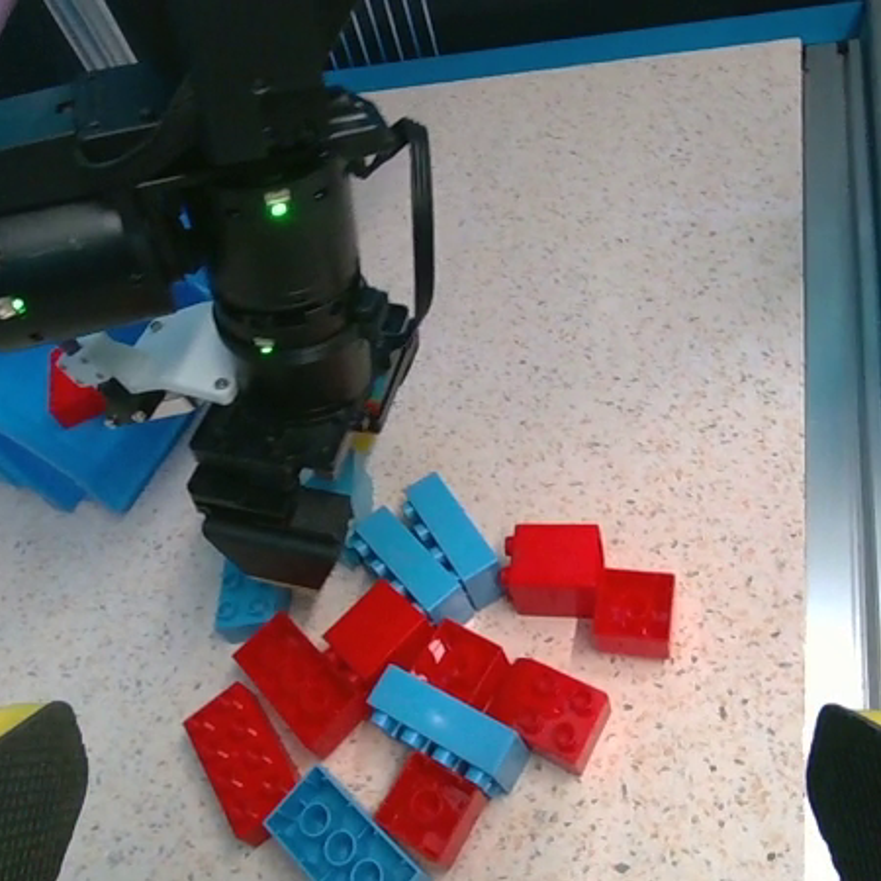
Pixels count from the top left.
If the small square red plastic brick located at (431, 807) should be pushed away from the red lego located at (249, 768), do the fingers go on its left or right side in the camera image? left
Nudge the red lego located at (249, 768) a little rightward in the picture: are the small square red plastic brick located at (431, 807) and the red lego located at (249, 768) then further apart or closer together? closer together
